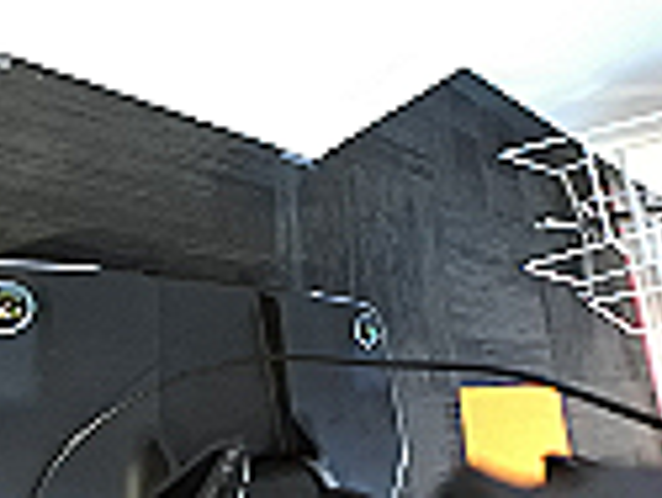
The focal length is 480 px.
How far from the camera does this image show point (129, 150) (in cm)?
91.1

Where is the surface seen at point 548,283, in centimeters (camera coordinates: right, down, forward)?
(89.6, 14.4, 200.6)

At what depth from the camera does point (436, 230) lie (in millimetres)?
1555

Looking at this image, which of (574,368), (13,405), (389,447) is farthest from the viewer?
(574,368)

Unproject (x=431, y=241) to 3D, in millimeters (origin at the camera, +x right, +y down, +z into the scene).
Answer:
(316, -24, 1521)

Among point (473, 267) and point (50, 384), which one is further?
point (473, 267)

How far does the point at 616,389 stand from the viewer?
2.185 metres

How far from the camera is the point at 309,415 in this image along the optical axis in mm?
688

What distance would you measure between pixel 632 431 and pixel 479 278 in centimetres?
114.0

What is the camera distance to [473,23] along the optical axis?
0.828m

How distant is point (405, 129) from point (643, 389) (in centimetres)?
188.6

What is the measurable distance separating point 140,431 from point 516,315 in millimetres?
1523

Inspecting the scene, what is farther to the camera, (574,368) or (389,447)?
(574,368)

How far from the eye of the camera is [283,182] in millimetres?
1166

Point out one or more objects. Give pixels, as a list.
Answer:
- white wire rack (638, 225)

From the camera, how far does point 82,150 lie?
0.846 meters

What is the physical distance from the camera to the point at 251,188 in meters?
1.097

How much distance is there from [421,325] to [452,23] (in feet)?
2.693
